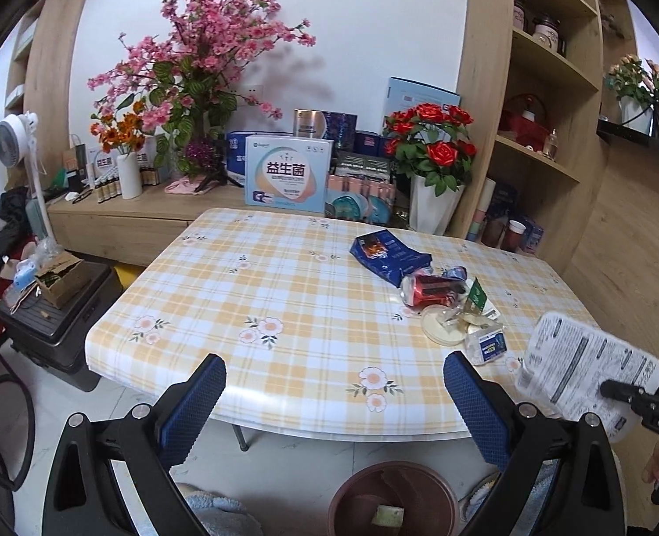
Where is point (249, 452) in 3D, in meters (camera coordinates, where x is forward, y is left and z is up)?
(0.619, 0.233, -0.526)

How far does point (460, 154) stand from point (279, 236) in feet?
1.903

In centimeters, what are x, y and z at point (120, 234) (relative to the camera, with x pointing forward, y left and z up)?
(85.3, 84.8, 14.4)

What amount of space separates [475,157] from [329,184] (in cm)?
46.2

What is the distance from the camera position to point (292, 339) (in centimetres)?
39.0

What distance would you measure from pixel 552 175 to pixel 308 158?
3.088 feet

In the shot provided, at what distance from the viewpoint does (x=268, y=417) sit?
0.294 meters

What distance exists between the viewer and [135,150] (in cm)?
81.8

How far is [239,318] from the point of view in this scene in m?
0.409

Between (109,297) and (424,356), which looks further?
(109,297)

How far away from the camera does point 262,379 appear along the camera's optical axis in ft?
1.060

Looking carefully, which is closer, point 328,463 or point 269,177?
point 328,463

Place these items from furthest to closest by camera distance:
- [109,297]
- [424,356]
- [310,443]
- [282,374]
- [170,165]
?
1. [170,165]
2. [109,297]
3. [310,443]
4. [424,356]
5. [282,374]

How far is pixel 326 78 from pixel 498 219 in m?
0.924

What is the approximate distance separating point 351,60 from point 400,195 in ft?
1.910

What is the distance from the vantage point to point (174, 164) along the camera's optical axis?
3.155 ft

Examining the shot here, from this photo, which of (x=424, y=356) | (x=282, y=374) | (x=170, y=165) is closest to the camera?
(x=282, y=374)

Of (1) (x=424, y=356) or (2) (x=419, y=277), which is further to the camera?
(2) (x=419, y=277)

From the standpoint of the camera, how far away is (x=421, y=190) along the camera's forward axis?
754mm

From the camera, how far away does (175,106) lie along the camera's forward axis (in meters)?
0.713

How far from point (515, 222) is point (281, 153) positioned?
33.09 inches

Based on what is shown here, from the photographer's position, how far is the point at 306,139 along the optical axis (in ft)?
2.518

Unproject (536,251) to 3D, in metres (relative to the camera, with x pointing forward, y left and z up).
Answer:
(0.861, -0.838, 0.076)
